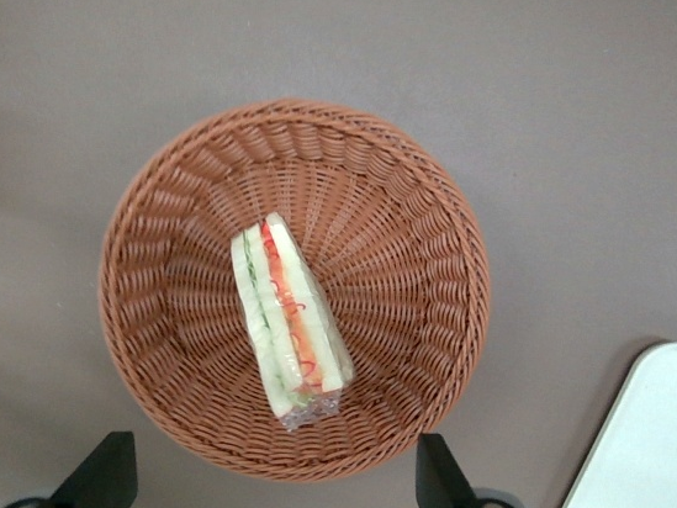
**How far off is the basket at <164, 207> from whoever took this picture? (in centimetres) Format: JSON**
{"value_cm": 36.6}

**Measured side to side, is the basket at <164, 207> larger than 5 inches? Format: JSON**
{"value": true}

